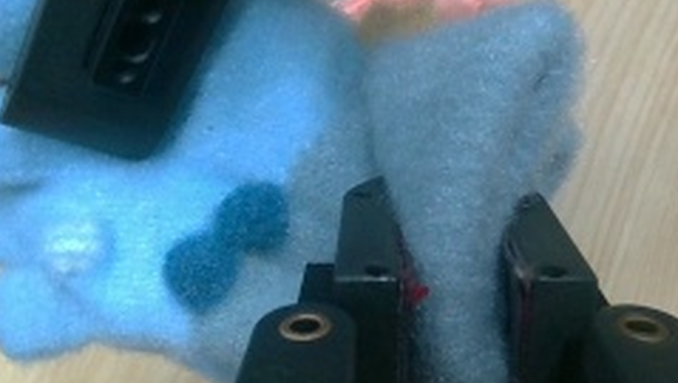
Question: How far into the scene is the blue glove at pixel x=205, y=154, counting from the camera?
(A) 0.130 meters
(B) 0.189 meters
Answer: A

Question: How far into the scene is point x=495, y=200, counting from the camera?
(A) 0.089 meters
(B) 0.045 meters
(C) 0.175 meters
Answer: A

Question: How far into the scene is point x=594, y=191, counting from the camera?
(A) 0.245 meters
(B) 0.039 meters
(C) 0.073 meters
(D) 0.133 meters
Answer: A

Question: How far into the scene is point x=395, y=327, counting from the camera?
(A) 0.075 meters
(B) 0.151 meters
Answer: A

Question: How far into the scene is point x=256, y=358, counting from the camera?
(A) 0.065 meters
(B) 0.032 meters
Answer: A

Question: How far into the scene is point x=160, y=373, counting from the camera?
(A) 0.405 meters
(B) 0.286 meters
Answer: B

